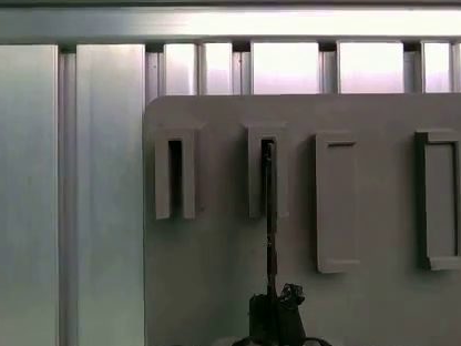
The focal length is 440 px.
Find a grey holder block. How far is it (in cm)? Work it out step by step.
Pixel: (442, 155)
Edge pixels: (441, 129), (445, 268)
Size in the image = √((445 − 441)² + (268 − 129)²) = 139 px
Real size ≈ 5.8 cm
Distance = focal length × real size ÷ size in the image = 440 × 5.8 ÷ 139 = 18.4 cm
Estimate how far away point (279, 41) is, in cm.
20.2
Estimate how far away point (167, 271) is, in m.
0.192
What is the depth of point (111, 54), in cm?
19.8
